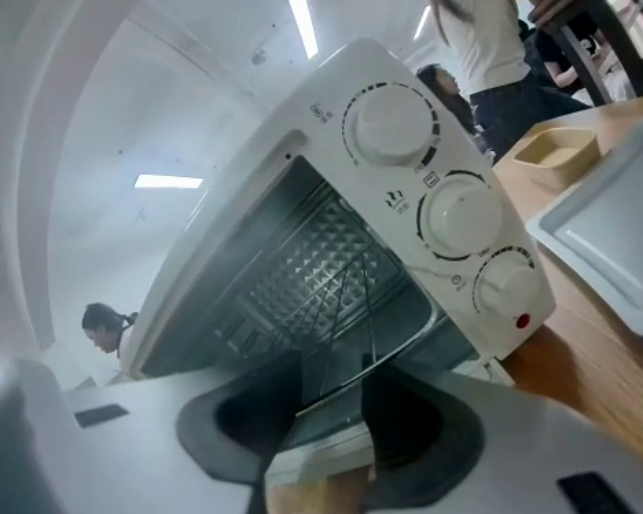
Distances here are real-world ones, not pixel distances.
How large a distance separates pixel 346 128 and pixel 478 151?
0.077 m

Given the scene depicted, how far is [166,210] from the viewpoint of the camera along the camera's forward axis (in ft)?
10.781

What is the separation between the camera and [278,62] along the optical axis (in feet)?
8.304

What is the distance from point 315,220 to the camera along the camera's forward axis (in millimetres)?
367

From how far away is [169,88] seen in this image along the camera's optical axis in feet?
5.675

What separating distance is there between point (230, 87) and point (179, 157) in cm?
130.4

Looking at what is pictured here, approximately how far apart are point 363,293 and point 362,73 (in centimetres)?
35.2

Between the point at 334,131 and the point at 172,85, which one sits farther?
the point at 172,85

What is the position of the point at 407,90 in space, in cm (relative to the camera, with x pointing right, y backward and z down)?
(4.2, -8.2, -8.4)

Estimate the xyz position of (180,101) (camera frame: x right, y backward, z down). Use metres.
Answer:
(-1.817, -1.985, -1.954)

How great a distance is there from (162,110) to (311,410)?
3.247 metres

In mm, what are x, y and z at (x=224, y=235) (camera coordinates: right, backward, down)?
(-65, -132, -14)

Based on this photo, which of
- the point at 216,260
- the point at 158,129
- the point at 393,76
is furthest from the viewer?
the point at 158,129

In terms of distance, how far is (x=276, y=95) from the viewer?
3183mm

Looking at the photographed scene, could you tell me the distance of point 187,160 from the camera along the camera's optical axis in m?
2.897

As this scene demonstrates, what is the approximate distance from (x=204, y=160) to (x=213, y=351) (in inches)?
154.32

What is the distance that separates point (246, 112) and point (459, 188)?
405.4cm

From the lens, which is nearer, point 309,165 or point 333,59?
point 333,59

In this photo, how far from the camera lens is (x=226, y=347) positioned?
33.0 centimetres

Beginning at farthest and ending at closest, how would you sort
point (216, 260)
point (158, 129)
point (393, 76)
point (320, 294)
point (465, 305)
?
1. point (158, 129)
2. point (320, 294)
3. point (216, 260)
4. point (465, 305)
5. point (393, 76)

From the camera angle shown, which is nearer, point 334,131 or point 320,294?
point 334,131

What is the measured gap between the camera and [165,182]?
2240 mm

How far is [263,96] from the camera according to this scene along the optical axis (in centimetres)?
299.2
